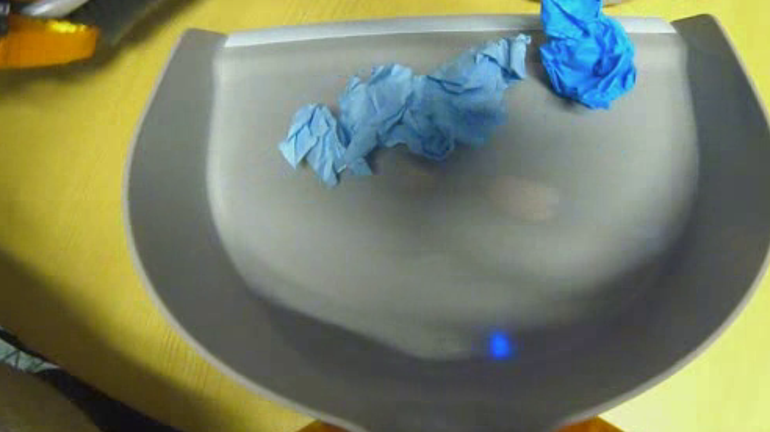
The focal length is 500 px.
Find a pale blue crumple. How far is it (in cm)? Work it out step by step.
Pixel: (407, 110)
Edges: (278, 145), (506, 88)
Span in pixels = sqrt((506 - 278)^2 + (145 - 88)^2) = 235 px
Actual span: about 8.4 cm
Distance from the camera = focal length * actual span / span in pixels = 500 * 8.4 / 235 = 17.9 cm
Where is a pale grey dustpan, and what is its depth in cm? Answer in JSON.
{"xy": [449, 301], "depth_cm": 15.6}
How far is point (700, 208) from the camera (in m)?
0.153
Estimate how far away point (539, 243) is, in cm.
16.2
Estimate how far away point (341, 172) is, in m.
0.172
